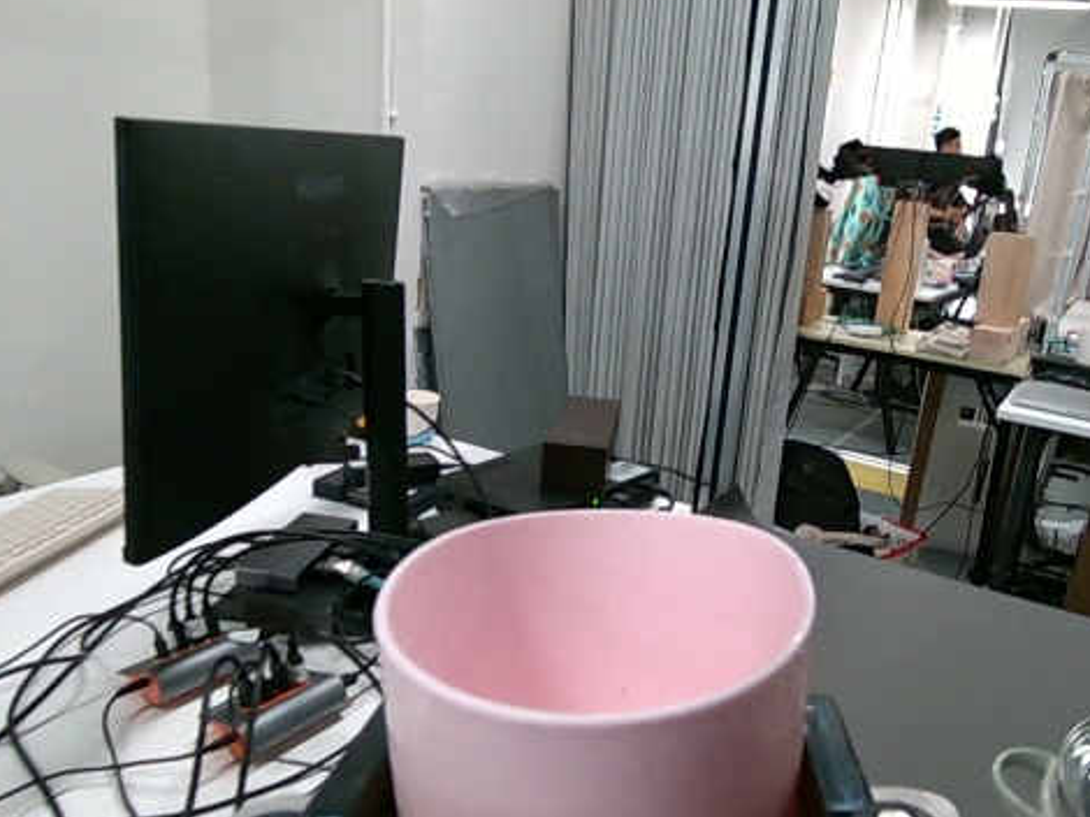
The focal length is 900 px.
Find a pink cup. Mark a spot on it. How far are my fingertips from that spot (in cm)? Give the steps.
Where the fingertips would meet: pixel (609, 776), depth ≈ 16.4 cm
Pink cup: pixel (594, 767), depth ≈ 10.0 cm
Ahead = object depth − fingertip depth = 10.0 − 16.4 = -6.4 cm
Right of the fingertips ≈ 0.2 cm
Down from the fingertips ≈ -2.5 cm
Total distance = √(ahead² + right² + down²) = √((-6.4)² + 0.2² + (-2.5)²) = 6.9 cm
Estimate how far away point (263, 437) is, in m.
0.800
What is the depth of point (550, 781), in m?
0.101
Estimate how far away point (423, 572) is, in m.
0.135
